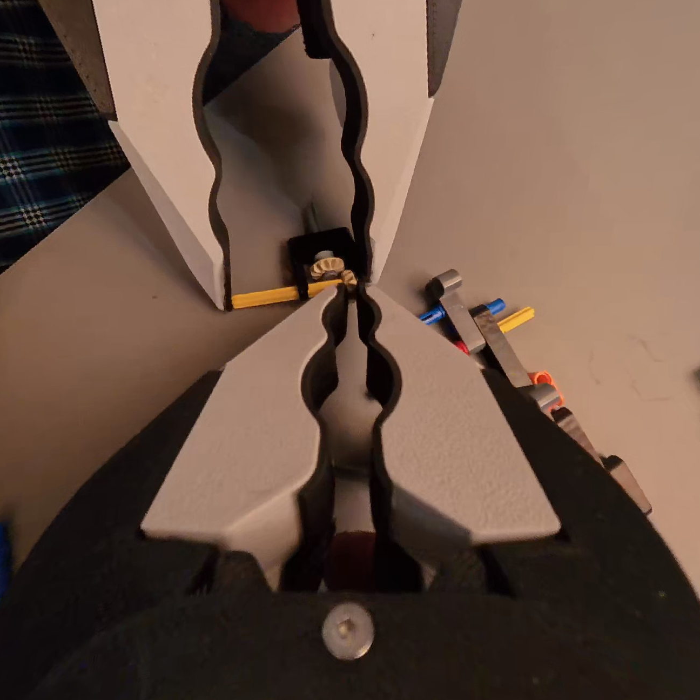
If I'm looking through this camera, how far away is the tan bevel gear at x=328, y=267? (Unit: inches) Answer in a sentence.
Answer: The range from the camera to the tan bevel gear at x=328, y=267 is 6.0 inches.
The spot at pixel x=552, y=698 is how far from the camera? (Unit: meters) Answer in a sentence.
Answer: From the lens, the spot at pixel x=552, y=698 is about 0.046 meters away.
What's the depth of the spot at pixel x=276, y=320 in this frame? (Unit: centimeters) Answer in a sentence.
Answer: The spot at pixel x=276, y=320 has a depth from the camera of 15.7 centimeters.
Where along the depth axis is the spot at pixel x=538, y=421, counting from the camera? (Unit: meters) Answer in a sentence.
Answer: From where the picture was taken, the spot at pixel x=538, y=421 is about 0.083 meters away.
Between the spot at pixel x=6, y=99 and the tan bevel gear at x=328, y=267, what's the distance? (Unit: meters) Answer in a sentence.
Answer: The distance from the spot at pixel x=6, y=99 to the tan bevel gear at x=328, y=267 is 0.138 meters.
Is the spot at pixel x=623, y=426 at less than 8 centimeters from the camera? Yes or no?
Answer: No.
